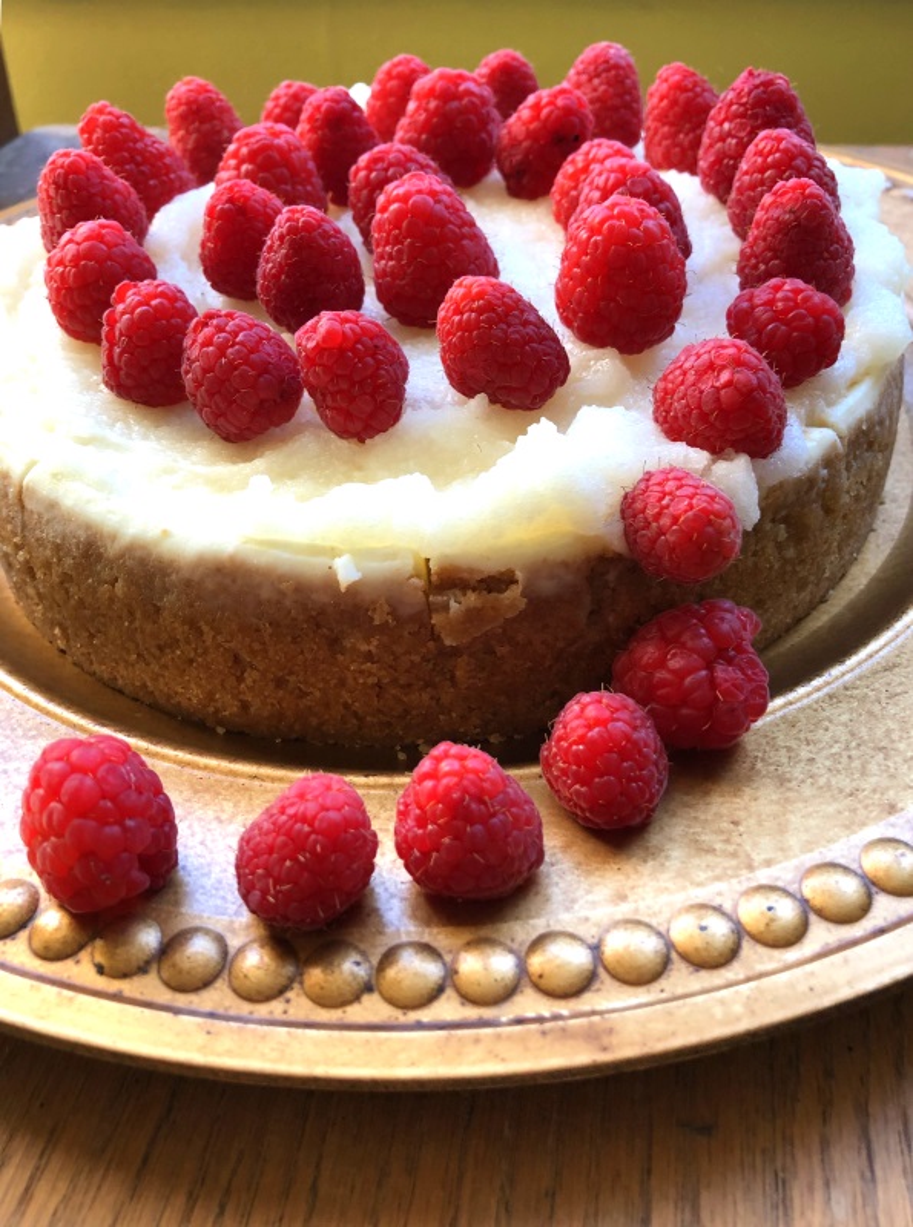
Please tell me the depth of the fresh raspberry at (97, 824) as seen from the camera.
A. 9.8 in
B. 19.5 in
A
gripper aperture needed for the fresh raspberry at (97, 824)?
0.8 in
